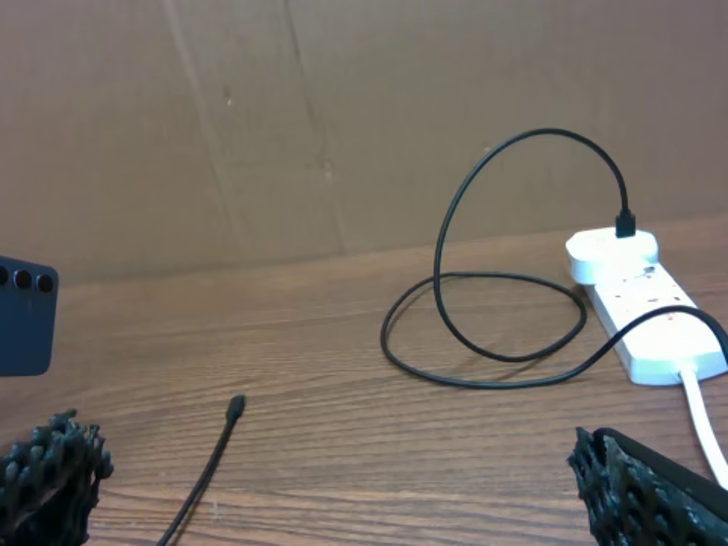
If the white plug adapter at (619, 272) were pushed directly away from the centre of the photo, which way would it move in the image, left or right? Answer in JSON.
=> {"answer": "right"}
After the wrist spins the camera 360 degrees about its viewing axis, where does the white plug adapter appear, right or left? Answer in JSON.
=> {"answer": "right"}
